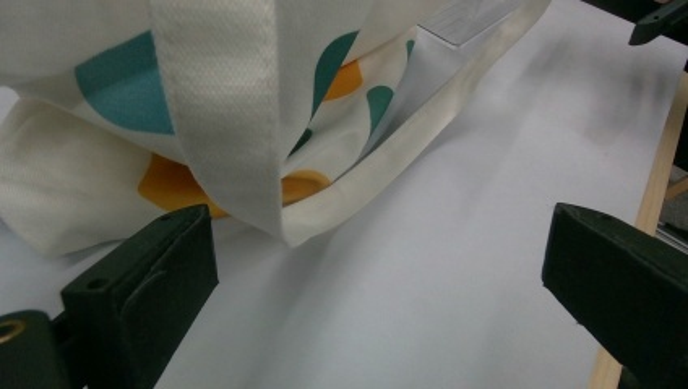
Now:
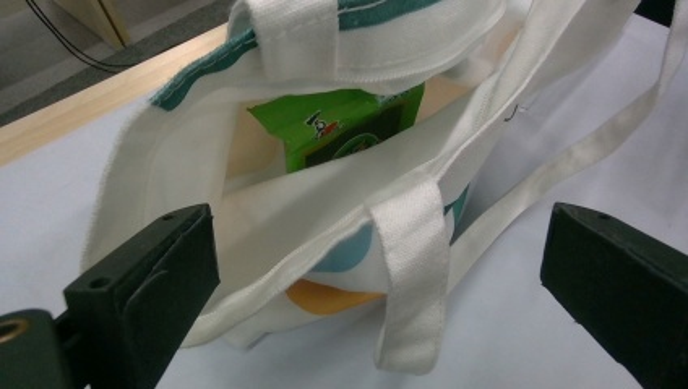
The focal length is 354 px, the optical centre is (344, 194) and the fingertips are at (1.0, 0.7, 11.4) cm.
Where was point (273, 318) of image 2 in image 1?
[106, 210]
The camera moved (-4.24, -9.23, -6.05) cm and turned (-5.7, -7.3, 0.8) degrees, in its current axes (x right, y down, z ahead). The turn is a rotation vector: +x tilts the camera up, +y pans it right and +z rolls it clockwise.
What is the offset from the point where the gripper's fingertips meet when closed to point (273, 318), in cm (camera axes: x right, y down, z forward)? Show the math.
In image 1: (106, 210)
Lens distortion: small
Corrected for the turn = (106, 210) rotated by (5.7, 7.3, -0.8) degrees = (167, 178)
Disparity in y = 178 - 318 = -140 px
Pixels from centre = 178 - 194 = -16 px
Depth = (focal length × move down - pixels from centre × move ahead) / disparity = (354 × (-9.23) - (-16) × (-6.05)) / (-140) = (-3267.42 - 96.8) / (-140) = -3364.22 / (-140) = 24.0 cm
Right of the camera = (x - centre x) × depth / focal length = (273 - 344) × 24.0 / 354 = -4.8 cm
Down from the camera = (y - centre y) × depth / focal length = (318 - 194) × 24.0 / 354 = 8.4 cm
Offset = (right, down, depth) - fingertips = (-4.8, 8.4, 24.0) - (1.0, 0.7, 11.4) = (-5.8, 7.7, 12.6) cm
Between the fingers? no
